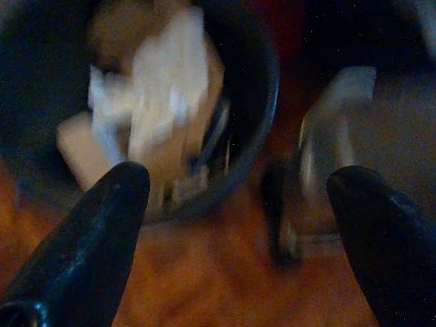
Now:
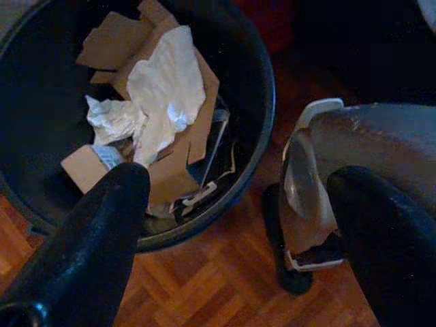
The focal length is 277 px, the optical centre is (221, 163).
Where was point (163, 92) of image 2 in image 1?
[167, 73]
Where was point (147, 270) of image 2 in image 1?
hidden
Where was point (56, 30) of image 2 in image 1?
out of view
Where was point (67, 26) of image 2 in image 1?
out of view
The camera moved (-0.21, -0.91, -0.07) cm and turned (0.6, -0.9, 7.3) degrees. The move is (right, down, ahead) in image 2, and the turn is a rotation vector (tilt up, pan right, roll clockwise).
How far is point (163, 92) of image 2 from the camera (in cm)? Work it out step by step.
Same point in image 1: (167, 73)
Lens distortion: small
With the camera's turn undone = (167, 73) rotated by (-0.6, 0.9, -7.3) degrees = (161, 84)
Parallax in y = 84 − 92 = -8 px, too small to triangulate
Depth by eye ≈ 32.7 cm
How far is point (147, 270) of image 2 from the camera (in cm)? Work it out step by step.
Same point in image 1: hidden, so can't triangulate
Depth by eye ≈ 49.0 cm
